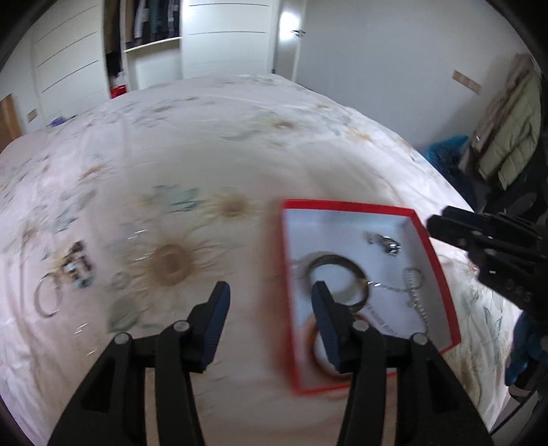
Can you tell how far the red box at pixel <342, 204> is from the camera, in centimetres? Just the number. 25.6
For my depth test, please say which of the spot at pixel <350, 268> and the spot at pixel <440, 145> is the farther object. spot at pixel <440, 145>
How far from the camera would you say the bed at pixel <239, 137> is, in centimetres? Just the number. 38.2
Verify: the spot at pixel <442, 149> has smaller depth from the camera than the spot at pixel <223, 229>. No
